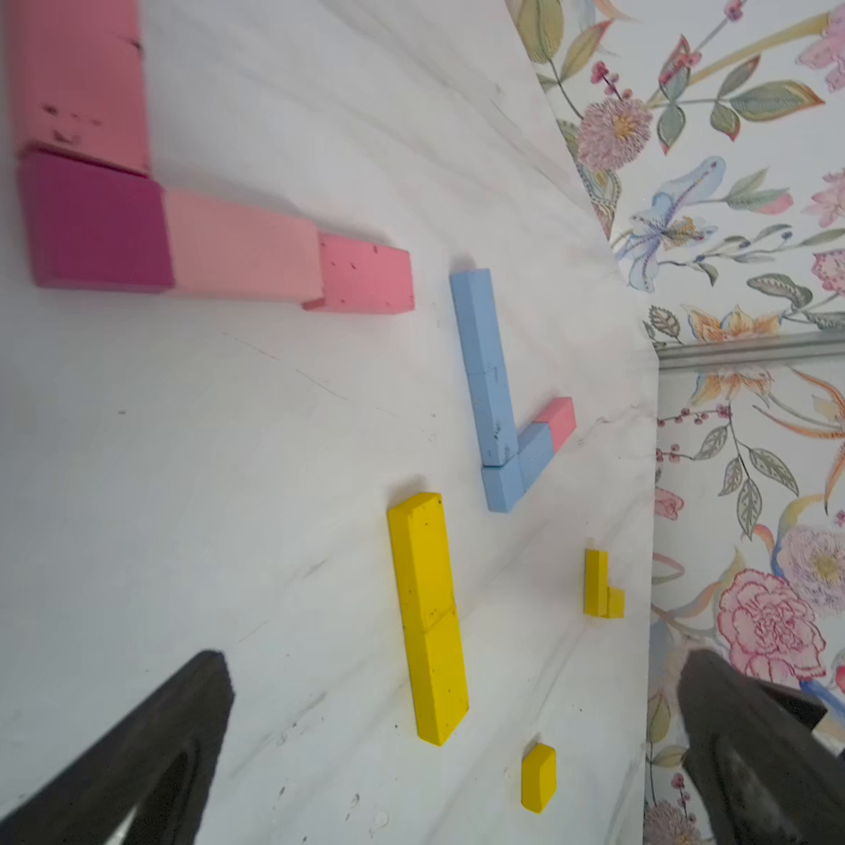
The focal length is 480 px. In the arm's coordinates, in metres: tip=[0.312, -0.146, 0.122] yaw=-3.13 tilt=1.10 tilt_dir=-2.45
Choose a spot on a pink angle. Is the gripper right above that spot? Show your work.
Pink angle: at (197, 241)
Spot straight below the gripper: (173, 602)
Error right in the picture ≈ -0.010 m (as if seen from straight overhead; perspective puts the point's pixel right of the landing spot)
Error up in the picture ≈ 0.107 m
Picture right, in the arm's axes = (cos(yaw), sin(yaw)) = (cos(-3.13), sin(-3.13)) = (-1.000, -0.012)
Picture up, in the arm's axes = (-sin(yaw), cos(yaw)) = (0.012, -1.000)
Move = error right × picture right + error up × picture up = -0.010 × (-1.000, -0.012) + 0.107 × (0.012, -1.000) = (0.011, -0.107) m
Target = tip + move = (0.312, -0.146) + (0.011, -0.107) = (0.323, -0.253) m
Length of the move = √(0.011² + (-0.107)²) = 0.108 m
Lined up (within 0.02 m)? 0.108 ≥ 0.02, so no
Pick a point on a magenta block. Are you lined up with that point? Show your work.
Magenta block: at (95, 227)
Spot straight below the gripper: (173, 602)
Error right in the picture ≈ -0.037 m
Error up in the picture ≈ 0.100 m
Picture right, in the arm's axes = (cos(yaw), sin(yaw)) = (cos(-3.13), sin(-3.13)) = (-1.000, -0.012)
Picture up, in the arm's axes = (-sin(yaw), cos(yaw)) = (0.012, -1.000)
Move = error right × picture right + error up × picture up = -0.037 × (-1.000, -0.012) + 0.100 × (0.012, -1.000) = (0.038, -0.100) m
Target = tip + move = (0.312, -0.146) + (0.038, -0.100) = (0.350, -0.246) m
Length of the move = √(0.038² + (-0.100)²) = 0.107 m
Lined up (within 0.02 m)? 0.107 ≥ 0.02, so no
